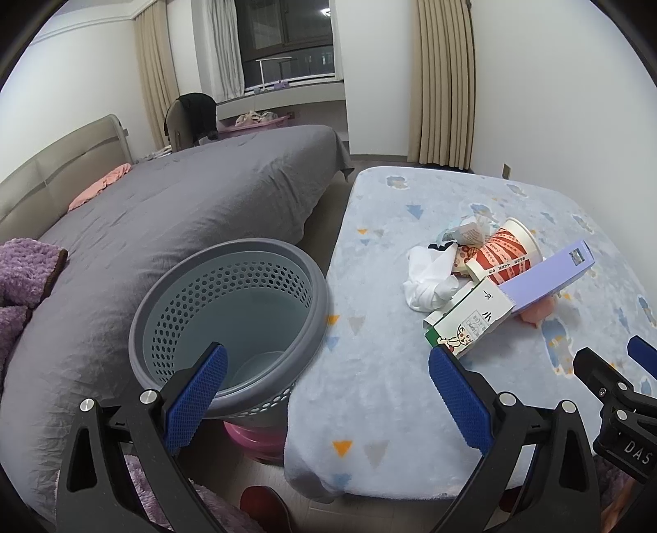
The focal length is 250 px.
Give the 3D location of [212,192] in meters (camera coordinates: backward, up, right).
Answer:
(-0.551, 0.202, -0.288)

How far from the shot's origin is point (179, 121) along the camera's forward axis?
1.474m

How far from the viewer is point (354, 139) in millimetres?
1976

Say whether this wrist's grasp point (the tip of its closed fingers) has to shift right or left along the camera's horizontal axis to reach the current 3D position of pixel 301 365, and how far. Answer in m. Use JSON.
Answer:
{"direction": "left", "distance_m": 0.025}

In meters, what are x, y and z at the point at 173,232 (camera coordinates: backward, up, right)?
(-0.424, 0.083, -0.307)

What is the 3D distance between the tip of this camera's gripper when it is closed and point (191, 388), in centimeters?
7.5

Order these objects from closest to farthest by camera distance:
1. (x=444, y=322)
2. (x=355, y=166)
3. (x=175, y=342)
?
(x=444, y=322) < (x=175, y=342) < (x=355, y=166)

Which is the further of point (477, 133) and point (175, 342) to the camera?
point (477, 133)

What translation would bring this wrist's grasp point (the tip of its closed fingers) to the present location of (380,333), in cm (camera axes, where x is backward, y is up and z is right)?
(-11.6, -2.4, 5.2)

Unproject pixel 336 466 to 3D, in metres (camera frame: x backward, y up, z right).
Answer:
(-0.153, -0.148, 0.006)

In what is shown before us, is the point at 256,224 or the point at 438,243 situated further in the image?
the point at 256,224

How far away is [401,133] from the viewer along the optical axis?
182.6 cm

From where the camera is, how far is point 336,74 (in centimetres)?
177.3

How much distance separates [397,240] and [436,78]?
1852 millimetres

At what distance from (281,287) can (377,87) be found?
78.79 inches

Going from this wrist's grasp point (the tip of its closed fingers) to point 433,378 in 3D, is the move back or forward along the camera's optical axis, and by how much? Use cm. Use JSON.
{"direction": "back", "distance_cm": 2.5}

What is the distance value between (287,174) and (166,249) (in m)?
0.483

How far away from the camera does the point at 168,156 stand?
1394 mm

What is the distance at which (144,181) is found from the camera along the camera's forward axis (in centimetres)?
90.6

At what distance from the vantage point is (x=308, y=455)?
0.162 metres

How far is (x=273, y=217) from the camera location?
27.23 inches

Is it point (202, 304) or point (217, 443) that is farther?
point (217, 443)

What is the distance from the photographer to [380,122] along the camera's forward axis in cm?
180.5

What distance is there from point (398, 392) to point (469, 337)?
7.7 cm

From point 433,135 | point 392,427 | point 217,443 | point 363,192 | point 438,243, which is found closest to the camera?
point 392,427

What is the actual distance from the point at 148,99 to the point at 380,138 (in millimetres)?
2542

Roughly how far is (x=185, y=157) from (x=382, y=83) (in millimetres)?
1568
